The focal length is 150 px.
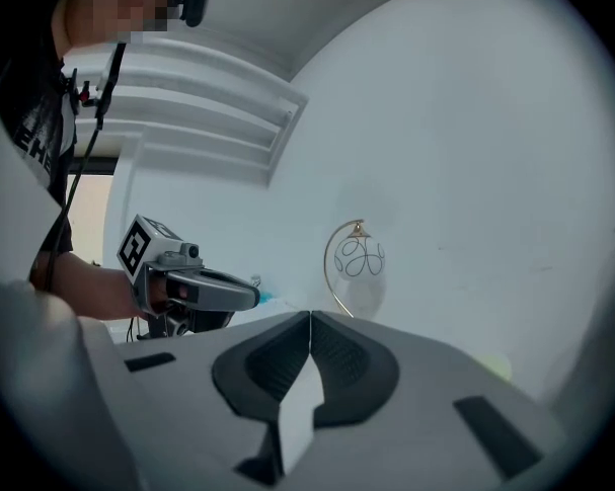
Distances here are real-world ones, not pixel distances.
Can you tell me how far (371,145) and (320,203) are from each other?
1.039ft

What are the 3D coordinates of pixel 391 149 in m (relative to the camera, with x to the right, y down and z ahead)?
(0.277, -0.315, 0.414)

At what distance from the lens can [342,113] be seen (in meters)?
0.555

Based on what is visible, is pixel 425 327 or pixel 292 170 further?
pixel 292 170

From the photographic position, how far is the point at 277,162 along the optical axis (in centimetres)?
96.6

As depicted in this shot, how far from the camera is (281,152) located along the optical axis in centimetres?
93.6

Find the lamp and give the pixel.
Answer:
(357, 259)

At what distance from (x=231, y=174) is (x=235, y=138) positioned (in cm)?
26.1

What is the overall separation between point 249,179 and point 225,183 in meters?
0.178

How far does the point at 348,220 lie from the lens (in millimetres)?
560

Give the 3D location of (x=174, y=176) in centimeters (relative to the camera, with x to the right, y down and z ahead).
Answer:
(-76.7, -39.0, 67.0)

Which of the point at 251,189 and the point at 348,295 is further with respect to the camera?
the point at 251,189

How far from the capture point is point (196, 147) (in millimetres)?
715

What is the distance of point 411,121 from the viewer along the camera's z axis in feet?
1.128

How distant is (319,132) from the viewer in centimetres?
67.2

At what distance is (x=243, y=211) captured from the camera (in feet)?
3.179

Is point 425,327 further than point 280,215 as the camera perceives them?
No

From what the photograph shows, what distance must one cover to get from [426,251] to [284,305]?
771mm
